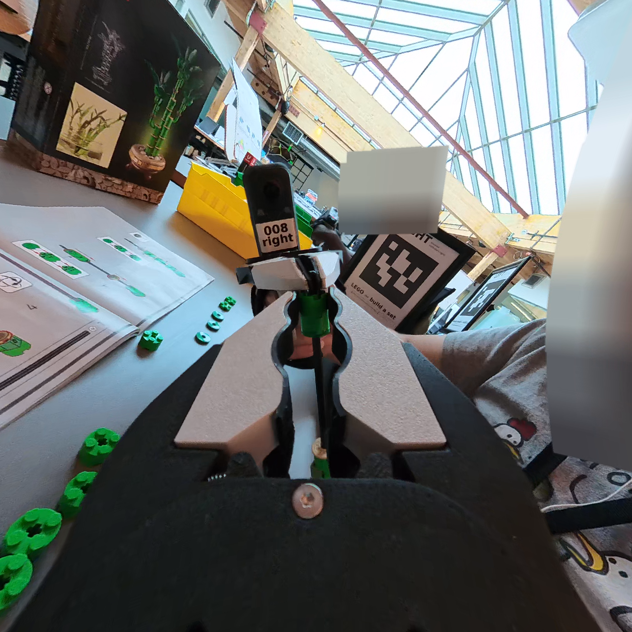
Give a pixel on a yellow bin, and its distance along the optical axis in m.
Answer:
(219, 208), 0.545 m

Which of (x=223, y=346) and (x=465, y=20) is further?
(x=465, y=20)

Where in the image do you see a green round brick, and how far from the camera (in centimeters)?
[314, 316], 13.7 centimeters

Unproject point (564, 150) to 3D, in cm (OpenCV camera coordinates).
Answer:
(462.3, -307.3, 493.5)

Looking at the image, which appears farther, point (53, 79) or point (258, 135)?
point (258, 135)

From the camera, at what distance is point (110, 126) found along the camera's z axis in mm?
369

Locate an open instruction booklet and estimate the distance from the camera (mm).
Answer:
(68, 290), 209 mm

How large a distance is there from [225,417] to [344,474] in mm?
189

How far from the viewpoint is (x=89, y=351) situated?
7.19 inches

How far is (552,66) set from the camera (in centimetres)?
431.0

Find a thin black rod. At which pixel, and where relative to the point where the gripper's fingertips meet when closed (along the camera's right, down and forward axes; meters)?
(319,383), offset (0.003, 0.053, -0.001)

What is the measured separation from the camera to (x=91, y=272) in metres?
0.251

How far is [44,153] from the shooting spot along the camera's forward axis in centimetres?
33.3

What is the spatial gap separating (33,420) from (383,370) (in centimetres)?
18.7

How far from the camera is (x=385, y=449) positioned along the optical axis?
0.063 metres

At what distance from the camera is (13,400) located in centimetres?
14.3

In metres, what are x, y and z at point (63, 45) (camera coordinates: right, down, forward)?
(-0.282, -0.302, 0.296)

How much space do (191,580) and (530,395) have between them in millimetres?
376

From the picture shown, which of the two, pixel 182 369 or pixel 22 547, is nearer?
pixel 22 547

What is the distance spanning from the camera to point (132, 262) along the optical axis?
0.313m

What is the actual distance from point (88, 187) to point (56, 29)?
16.7 centimetres
